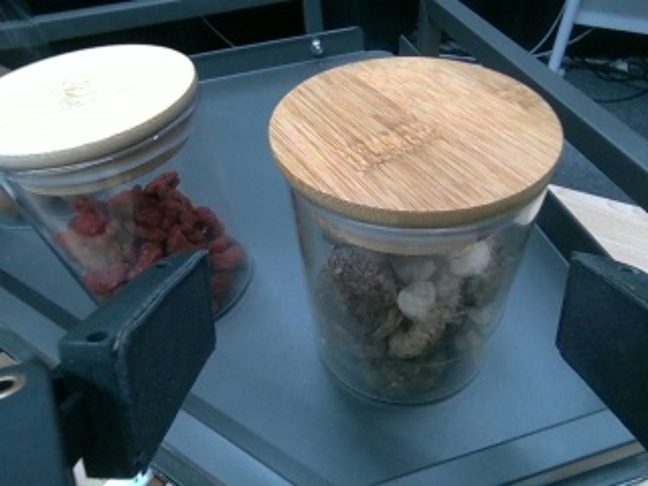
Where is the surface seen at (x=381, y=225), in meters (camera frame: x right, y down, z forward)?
(0.011, -0.003, 0.086)

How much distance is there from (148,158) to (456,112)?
82mm

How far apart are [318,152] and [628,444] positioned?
0.365 ft

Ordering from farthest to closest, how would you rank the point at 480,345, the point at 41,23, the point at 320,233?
the point at 41,23 → the point at 480,345 → the point at 320,233

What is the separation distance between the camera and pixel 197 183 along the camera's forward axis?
0.467ft

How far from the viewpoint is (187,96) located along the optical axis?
0.127m

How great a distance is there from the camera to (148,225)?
13.6 cm

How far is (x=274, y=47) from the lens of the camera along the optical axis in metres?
0.315

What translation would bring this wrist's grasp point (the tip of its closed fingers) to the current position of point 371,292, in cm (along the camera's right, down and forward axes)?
(-0.3, 0.3, -0.6)

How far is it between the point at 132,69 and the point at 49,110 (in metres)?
0.028

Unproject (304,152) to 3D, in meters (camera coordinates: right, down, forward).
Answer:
(-0.004, -0.019, 0.095)

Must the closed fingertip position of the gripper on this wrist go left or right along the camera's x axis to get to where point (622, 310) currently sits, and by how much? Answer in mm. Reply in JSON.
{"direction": "right", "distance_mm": 37}

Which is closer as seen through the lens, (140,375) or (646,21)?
(140,375)

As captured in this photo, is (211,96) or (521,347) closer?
(521,347)

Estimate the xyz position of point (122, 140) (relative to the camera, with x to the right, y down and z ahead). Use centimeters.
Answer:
(-5.1, -2.6, 11.5)

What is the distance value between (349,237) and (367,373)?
57 millimetres

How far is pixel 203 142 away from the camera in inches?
5.64

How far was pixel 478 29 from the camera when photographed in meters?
0.216

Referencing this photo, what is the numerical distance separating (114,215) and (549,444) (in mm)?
136

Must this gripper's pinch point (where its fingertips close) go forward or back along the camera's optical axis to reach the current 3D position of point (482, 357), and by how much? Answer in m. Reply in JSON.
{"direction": "forward", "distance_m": 0.029}

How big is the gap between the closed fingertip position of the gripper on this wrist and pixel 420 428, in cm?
6.0

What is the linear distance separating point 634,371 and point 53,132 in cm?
13.9

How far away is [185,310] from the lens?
0.280 feet

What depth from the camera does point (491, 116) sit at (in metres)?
0.100

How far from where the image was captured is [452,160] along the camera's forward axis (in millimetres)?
89

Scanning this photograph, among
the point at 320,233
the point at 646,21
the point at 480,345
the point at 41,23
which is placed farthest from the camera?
the point at 646,21
